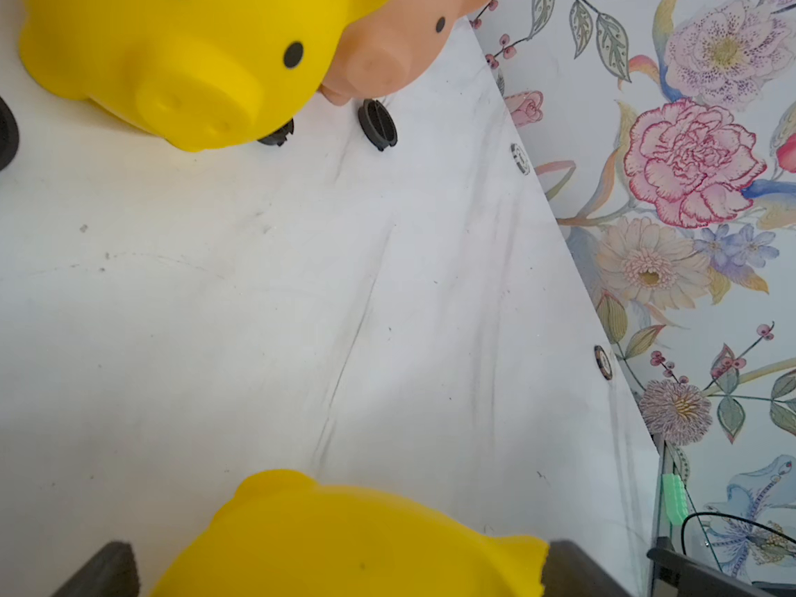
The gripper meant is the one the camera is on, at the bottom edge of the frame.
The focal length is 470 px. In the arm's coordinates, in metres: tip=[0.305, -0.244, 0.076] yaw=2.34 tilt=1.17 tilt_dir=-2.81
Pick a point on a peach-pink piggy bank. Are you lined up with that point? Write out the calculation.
Peach-pink piggy bank: pixel (391, 44)
Where the gripper would land if lowered vertically: (342, 571)
Error right in the image ≈ 0.038 m
Error up in the image ≈ 0.213 m
Image right, in the arm's axes = (cos(yaw), sin(yaw)) = (cos(2.34), sin(2.34)) = (-0.696, 0.718)
Image up, in the arm's axes = (-sin(yaw), cos(yaw)) = (-0.718, -0.696)
Move = error right × image right + error up × image up = 0.038 × (-0.696, 0.718) + 0.213 × (-0.718, -0.696) = (-0.179, -0.121) m
New position = tip + move = (0.305, -0.244) + (-0.179, -0.121) = (0.126, -0.365) m
Length of the move = √((-0.179)² + (-0.121)²) = 0.216 m
Lined up (within 0.02 m)? 0.216 ≥ 0.02, so no
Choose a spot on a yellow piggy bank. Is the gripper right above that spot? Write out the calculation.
Yellow piggy bank: pixel (192, 6)
Where the gripper would land if lowered vertically: (342, 571)
Error right in the image ≈ -0.055 m
Error up in the image ≈ 0.117 m
Image right, in the arm's axes = (cos(yaw), sin(yaw)) = (cos(2.34), sin(2.34)) = (-0.696, 0.718)
Image up, in the arm's axes = (-sin(yaw), cos(yaw)) = (-0.718, -0.696)
Move = error right × image right + error up × image up = -0.055 × (-0.696, 0.718) + 0.117 × (-0.718, -0.696) = (-0.046, -0.121) m
New position = tip + move = (0.305, -0.244) + (-0.046, -0.121) = (0.259, -0.365) m
Length of the move = √((-0.046)² + (-0.121)²) = 0.129 m
Lined up (within 0.02 m)? 0.129 ≥ 0.02, so no
